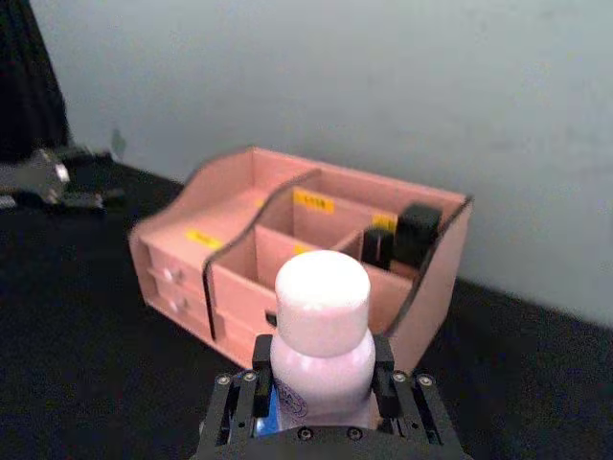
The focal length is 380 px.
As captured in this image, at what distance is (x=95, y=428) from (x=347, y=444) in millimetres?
276

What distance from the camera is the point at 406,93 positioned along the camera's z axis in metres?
0.433

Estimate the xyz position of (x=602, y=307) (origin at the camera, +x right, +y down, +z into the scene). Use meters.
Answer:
(0.317, 0.082, 0.396)

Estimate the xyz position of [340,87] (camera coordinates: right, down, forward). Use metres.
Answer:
(0.046, -0.181, 0.478)

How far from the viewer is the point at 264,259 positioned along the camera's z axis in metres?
0.367

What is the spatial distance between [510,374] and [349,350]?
0.901 ft

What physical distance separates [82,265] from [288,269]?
450 mm

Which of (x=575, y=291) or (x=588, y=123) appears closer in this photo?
(x=588, y=123)

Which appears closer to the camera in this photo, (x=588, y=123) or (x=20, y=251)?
(x=588, y=123)

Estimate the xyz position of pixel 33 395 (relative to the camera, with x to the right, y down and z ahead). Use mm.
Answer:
(-228, 139, 314)

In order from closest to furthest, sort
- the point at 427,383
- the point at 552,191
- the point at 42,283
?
the point at 427,383 → the point at 552,191 → the point at 42,283

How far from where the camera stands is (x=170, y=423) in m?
0.293

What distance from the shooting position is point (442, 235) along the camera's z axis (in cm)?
28.4

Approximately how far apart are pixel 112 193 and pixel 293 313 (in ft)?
1.157

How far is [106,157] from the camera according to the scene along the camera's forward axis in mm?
453

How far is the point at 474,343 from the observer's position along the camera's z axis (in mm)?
365

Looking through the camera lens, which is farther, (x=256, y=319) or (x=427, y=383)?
(x=256, y=319)

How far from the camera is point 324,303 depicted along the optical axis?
0.401ft

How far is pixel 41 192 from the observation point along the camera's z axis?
14.87 inches

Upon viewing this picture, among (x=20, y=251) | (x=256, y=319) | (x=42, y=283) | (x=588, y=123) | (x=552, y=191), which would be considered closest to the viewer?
(x=256, y=319)

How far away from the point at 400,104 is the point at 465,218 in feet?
0.574

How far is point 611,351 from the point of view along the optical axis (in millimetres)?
357

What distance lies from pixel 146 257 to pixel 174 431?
0.585 feet
